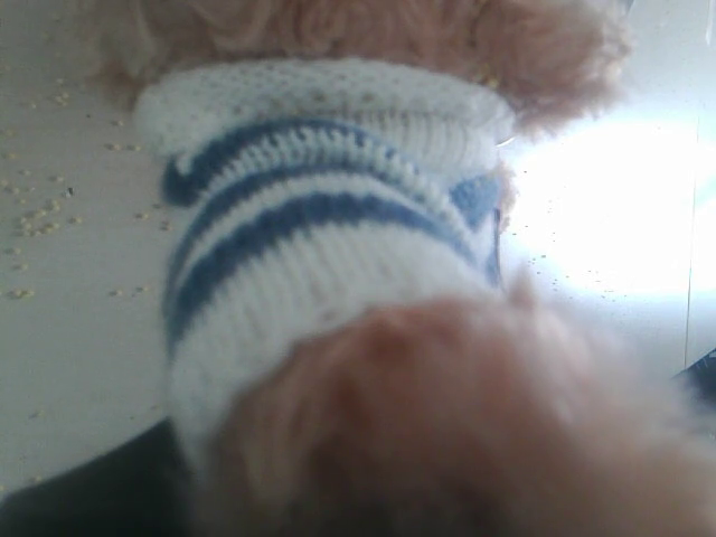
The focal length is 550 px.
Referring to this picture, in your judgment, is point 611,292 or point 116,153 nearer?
point 116,153

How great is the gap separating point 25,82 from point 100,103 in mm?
23

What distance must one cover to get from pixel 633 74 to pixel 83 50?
590 millimetres

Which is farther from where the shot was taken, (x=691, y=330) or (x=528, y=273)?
(x=691, y=330)

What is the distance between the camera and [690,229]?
0.800 metres

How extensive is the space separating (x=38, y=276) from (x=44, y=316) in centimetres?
1.3

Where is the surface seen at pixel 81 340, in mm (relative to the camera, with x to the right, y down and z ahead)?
(-95, 34, 193)

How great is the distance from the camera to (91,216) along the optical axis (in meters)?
0.192

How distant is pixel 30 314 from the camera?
18.1 centimetres

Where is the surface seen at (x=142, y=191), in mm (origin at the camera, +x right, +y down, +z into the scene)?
(-79, -19, 205)

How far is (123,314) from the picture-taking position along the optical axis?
204 mm

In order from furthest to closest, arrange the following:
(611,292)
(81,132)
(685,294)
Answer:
(685,294), (611,292), (81,132)

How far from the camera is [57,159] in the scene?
0.183 metres

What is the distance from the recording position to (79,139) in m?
0.187

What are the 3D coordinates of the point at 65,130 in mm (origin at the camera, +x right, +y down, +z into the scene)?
(-96, -37, 184)

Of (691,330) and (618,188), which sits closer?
(618,188)

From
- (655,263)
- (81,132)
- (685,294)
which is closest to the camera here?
(81,132)

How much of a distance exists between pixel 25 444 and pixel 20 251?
0.063 meters

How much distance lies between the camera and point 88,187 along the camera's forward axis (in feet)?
0.627

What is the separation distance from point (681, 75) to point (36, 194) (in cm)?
79.9

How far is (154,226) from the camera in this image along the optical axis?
21.0 centimetres

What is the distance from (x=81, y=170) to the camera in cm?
18.9
